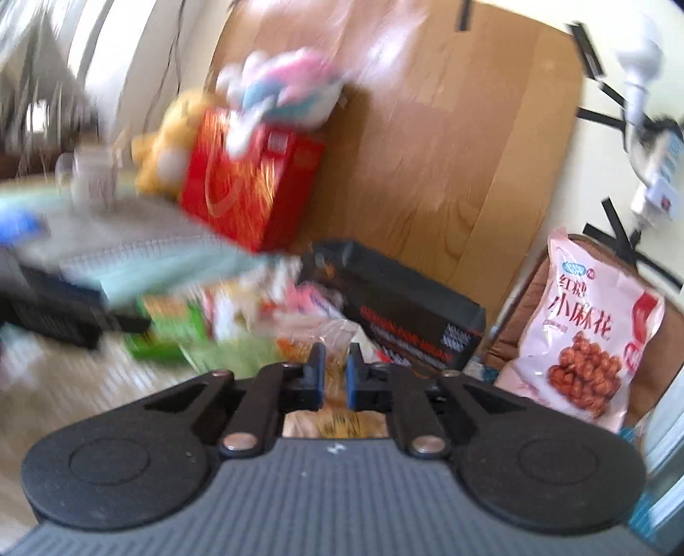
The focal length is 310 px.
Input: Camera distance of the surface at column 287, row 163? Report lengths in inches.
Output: 17.0 inches.
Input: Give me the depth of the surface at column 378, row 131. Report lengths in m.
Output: 0.462 meters.
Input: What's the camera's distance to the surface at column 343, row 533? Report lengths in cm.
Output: 3.5 centimeters.
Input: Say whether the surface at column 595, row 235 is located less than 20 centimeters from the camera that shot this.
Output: No.
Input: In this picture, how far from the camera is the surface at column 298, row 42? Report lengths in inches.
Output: 19.3 inches.
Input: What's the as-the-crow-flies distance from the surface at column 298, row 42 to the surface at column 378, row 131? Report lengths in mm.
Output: 262 millimeters.
